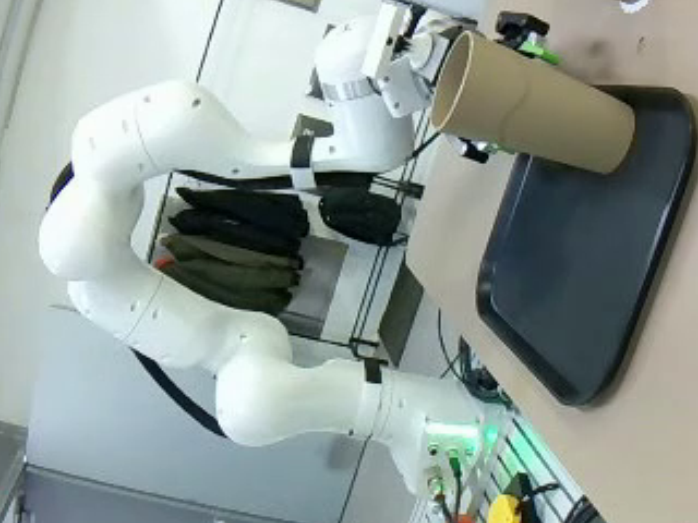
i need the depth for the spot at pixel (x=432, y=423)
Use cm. About 108.8 centimetres from the camera.
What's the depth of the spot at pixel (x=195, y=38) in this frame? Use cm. It's about 414.2 centimetres away.
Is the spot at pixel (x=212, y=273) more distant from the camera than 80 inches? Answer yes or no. Yes.
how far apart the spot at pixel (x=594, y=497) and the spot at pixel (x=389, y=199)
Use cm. Roughly 361.1 centimetres.
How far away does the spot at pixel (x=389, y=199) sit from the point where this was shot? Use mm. That's 4119 millimetres.
